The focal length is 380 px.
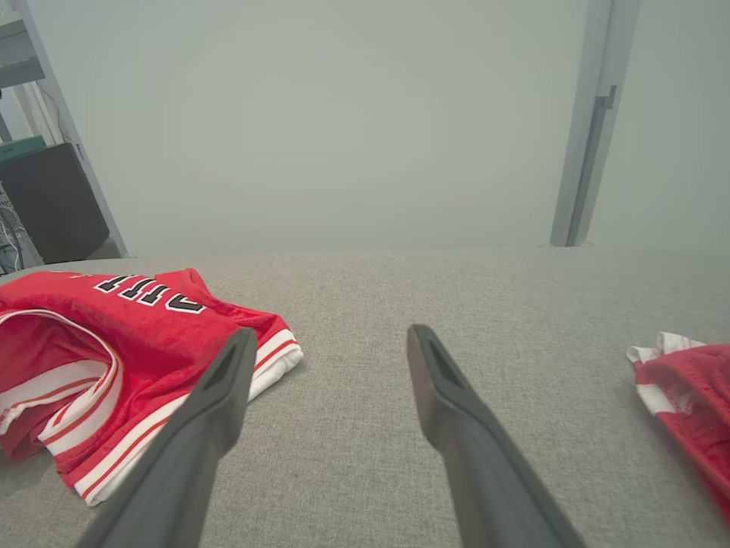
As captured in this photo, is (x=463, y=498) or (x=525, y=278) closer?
(x=463, y=498)

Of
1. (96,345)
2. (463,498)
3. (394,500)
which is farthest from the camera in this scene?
(96,345)

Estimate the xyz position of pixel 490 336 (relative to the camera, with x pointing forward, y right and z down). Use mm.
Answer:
(296, 94, 48)

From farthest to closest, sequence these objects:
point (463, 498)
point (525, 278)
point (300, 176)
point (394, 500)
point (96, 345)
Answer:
point (300, 176)
point (525, 278)
point (96, 345)
point (394, 500)
point (463, 498)

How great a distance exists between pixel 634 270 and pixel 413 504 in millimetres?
332

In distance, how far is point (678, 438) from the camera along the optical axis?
204mm

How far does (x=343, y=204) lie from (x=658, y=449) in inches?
23.65

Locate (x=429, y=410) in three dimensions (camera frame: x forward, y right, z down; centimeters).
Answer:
(8.4, 1.4, 3.0)

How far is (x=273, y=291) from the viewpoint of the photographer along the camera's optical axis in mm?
373

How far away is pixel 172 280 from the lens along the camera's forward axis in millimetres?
280

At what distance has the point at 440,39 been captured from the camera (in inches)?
22.86

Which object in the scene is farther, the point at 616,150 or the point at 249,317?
the point at 616,150

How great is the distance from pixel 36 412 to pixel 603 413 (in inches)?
13.63

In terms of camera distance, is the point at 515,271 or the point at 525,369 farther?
the point at 515,271

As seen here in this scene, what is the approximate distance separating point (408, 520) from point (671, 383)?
0.167m

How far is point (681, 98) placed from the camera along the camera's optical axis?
0.592 metres

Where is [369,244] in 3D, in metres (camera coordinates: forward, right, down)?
(0.768, 0.008, -0.059)

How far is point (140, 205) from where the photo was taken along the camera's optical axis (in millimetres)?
783

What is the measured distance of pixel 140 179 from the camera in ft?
2.456

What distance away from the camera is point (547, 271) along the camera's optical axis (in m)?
0.391

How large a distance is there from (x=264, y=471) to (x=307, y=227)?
23.55 inches

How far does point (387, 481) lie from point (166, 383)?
5.99 inches

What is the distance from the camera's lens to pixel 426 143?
2.165ft
